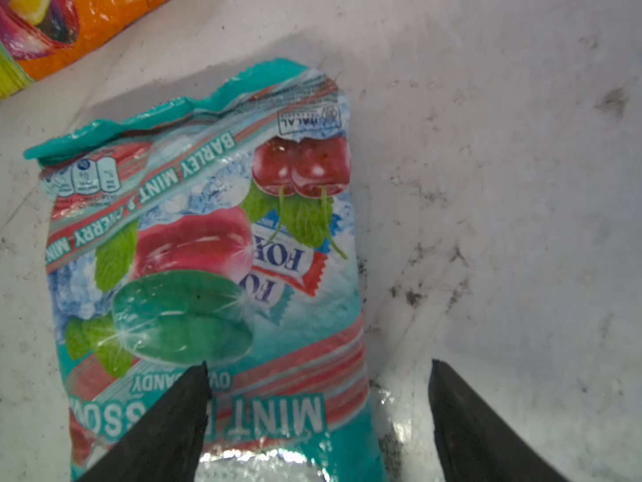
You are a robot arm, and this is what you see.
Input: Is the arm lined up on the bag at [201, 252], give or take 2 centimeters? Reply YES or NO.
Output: NO
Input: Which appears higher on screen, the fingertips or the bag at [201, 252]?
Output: the bag at [201, 252]
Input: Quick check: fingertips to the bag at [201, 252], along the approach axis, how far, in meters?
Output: roughly 0.026 meters
